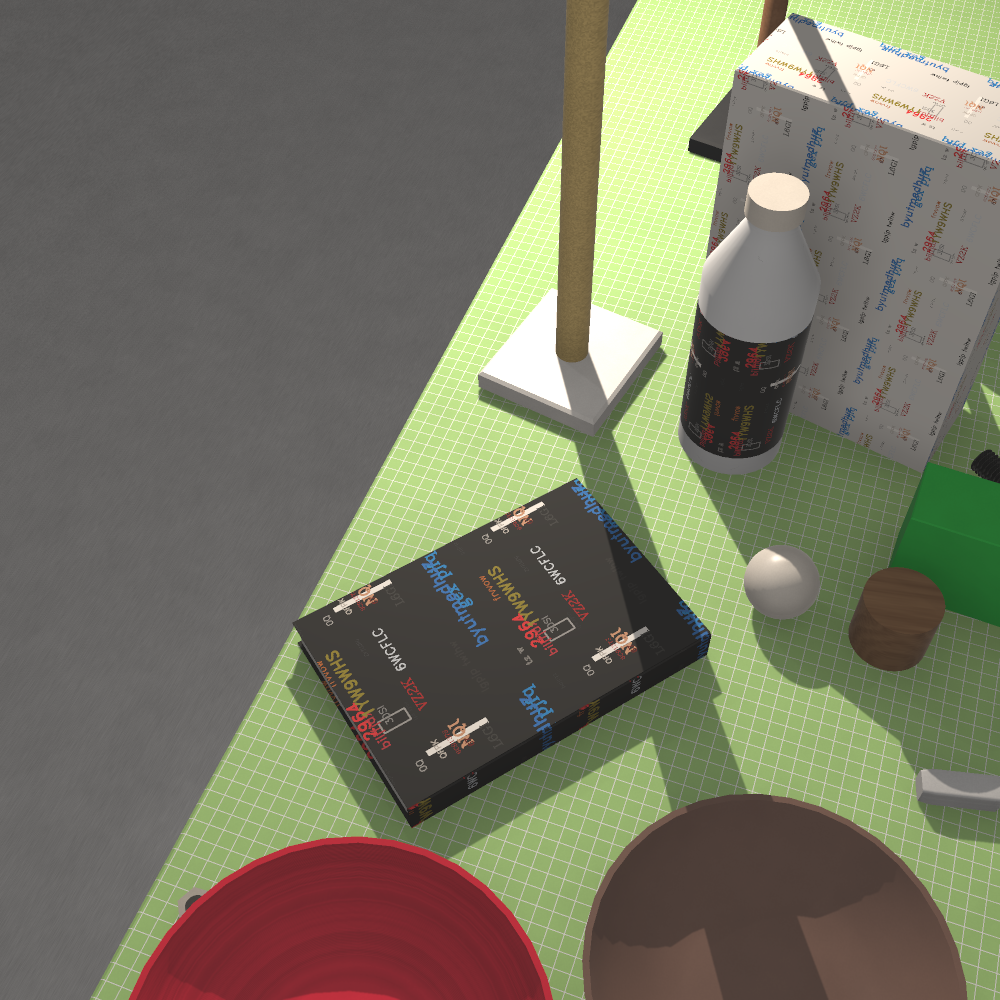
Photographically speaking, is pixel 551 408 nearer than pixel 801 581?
No

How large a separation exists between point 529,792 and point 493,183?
1.590 m

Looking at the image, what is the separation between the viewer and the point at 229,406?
5.730ft

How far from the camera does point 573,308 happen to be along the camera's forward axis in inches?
28.87

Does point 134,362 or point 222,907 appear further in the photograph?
point 134,362

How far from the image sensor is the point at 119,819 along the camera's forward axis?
1.366 m

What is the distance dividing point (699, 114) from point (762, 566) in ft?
1.485

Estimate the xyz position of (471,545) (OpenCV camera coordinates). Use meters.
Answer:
(-0.016, 0.025, 0.676)

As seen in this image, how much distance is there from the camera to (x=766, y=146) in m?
0.639

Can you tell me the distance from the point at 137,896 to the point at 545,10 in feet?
5.888

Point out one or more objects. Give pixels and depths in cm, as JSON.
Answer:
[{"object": "box", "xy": [877, 224], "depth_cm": 63.0}, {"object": "ball", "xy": [781, 582], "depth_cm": 64.0}]

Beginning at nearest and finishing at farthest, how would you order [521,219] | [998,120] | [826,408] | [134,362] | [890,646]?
1. [998,120]
2. [890,646]
3. [826,408]
4. [521,219]
5. [134,362]

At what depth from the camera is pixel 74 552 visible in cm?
159.2

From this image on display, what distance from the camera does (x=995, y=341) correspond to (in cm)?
79.7

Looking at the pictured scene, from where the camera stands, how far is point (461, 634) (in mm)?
641

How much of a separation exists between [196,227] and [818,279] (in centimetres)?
153.3

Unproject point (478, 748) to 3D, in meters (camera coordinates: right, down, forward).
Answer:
(-0.010, 0.121, 0.600)

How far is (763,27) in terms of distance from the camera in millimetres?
858
